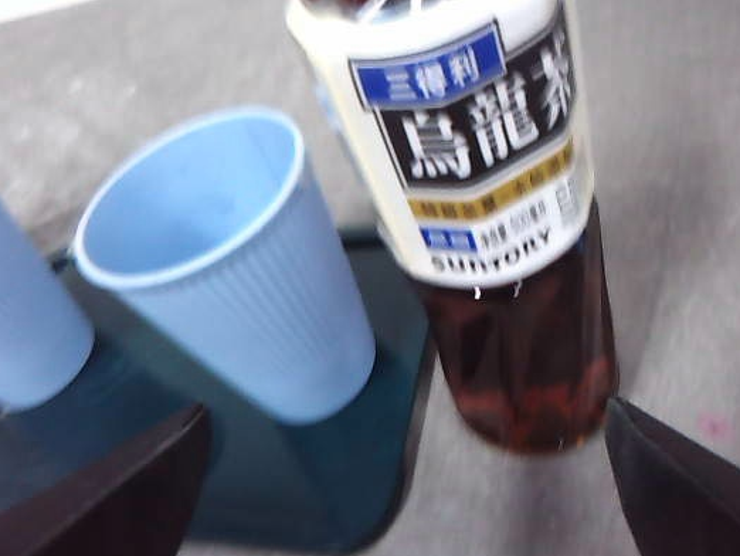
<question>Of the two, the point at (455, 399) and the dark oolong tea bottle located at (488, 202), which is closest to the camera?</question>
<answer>dark oolong tea bottle located at (488, 202)</answer>
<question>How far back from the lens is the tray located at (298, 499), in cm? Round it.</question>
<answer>25</answer>
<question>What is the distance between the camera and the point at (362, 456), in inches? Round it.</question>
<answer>10</answer>
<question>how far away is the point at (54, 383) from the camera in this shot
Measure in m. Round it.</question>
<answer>0.33</answer>
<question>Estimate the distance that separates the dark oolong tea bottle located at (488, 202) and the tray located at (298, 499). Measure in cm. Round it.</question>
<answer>15</answer>
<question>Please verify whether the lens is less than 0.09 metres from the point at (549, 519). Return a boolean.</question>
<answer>False</answer>
